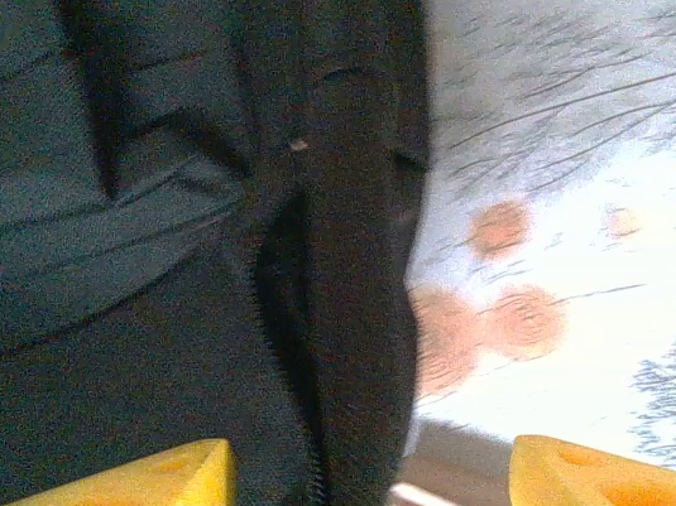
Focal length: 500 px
Compare the depth of the surface at [648, 73] and the surface at [422, 458]; which is closer to the camera? Answer in a sentence.
Answer: The surface at [648, 73] is nearer the lens.
which one is more distant the surface at [542, 280] or the surface at [259, 107]
Tell me briefly.
Answer: Looks like the surface at [259, 107].
Using depth, how far is the surface at [422, 458] from the surface at [22, 366] in m? Round it. Tell me briefly.
Answer: About 0.17 meters apart.
Camera-wise, the surface at [674, 369] or the surface at [22, 366], which is closer? Answer in a sentence.
Answer: The surface at [674, 369] is in front.
Does the surface at [525, 81] lie beyond 0.09 meters of the camera?
Answer: yes
